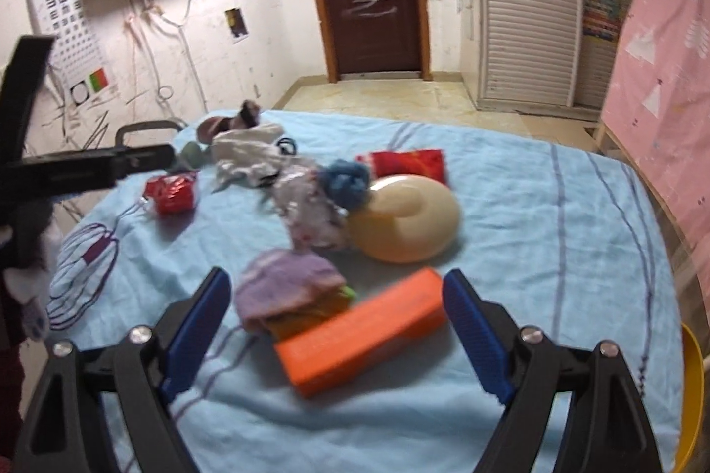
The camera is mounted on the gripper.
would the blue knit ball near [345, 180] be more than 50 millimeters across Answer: No
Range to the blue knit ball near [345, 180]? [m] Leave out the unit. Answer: 0.178
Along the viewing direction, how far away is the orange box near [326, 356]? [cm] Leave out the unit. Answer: 12.4
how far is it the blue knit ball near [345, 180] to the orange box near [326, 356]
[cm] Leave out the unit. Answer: 9.8
